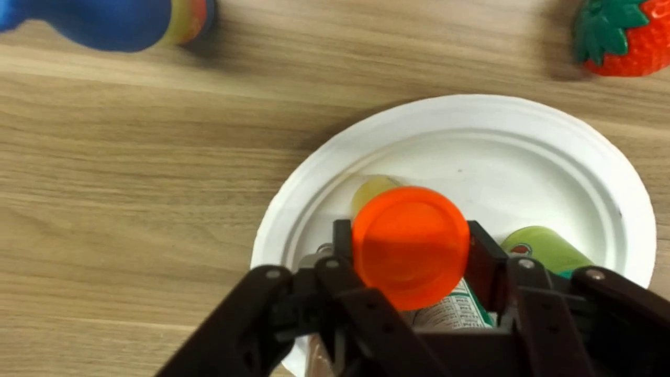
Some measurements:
[INFO] the surface at (580, 221) farther than the surface at (571, 131) by: 3.5 centimeters.
[INFO] more distant: the surface at (9, 312) or the surface at (60, 31): The surface at (9, 312).
[INFO] the surface at (148, 294) observed depth: 24.1 centimeters.
[INFO] the surface at (279, 71) z-depth: 18.5 centimeters.
[INFO] the surface at (444, 118) depth value: 17.6 centimeters.
[INFO] distance from the surface at (571, 131) to the surface at (148, 294): 25.3 centimeters.
